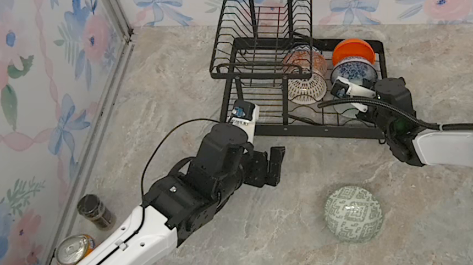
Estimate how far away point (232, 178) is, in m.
0.648
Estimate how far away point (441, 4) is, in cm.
120.3
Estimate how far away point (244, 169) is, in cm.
68.5
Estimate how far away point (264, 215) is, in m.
0.883
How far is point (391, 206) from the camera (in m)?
0.897
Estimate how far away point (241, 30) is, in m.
0.920
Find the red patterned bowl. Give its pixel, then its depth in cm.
(304, 58), 82.1 cm
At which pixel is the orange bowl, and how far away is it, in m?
(350, 48), 1.073 m
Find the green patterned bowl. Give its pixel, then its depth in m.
(353, 214), 0.873 m
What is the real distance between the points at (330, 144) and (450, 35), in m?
0.524
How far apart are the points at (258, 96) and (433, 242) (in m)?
0.535
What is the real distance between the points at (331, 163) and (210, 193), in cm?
42.8
